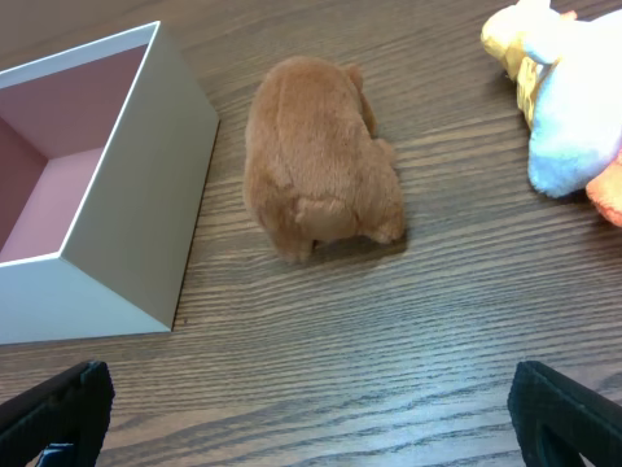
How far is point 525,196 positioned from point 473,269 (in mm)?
54

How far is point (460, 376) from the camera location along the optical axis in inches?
7.68

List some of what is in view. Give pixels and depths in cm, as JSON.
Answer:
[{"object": "brown plush", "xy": [319, 164], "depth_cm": 20.4}, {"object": "duck", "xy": [613, 110], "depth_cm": 18.3}]

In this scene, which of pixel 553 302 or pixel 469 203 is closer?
pixel 553 302

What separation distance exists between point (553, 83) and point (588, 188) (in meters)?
0.053

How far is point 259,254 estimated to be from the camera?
268 millimetres

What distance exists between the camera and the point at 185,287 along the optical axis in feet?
0.890

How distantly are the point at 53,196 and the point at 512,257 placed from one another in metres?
0.365

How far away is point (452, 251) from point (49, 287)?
0.213m

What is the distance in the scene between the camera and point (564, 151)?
0.658 feet

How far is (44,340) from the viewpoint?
0.914ft

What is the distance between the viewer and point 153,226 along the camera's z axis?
247mm

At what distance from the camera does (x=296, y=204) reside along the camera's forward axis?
8.29 inches

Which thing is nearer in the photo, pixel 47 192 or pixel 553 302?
pixel 553 302

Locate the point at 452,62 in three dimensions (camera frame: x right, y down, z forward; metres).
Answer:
(0.106, -0.128, 0.314)

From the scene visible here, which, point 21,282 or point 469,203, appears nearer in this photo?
point 21,282

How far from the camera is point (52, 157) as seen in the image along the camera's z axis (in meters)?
0.398

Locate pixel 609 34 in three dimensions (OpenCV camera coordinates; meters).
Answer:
(0.137, -0.091, 0.193)
